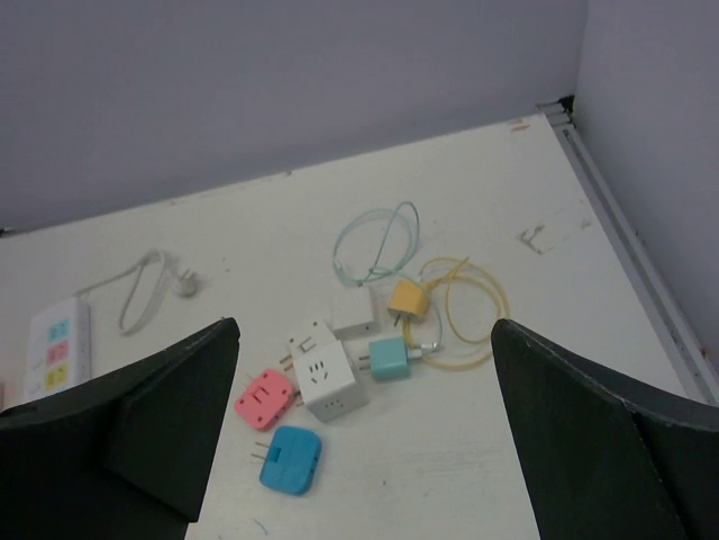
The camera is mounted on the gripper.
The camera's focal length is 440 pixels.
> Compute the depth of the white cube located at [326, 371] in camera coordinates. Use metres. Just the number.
0.468
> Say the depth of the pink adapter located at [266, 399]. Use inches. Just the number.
20.2
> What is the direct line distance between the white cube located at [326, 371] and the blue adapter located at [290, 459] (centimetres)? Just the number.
10.0
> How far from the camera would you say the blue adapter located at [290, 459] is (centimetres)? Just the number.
46.5
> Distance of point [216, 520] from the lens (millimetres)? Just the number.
462
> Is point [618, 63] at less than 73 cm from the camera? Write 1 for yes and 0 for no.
1
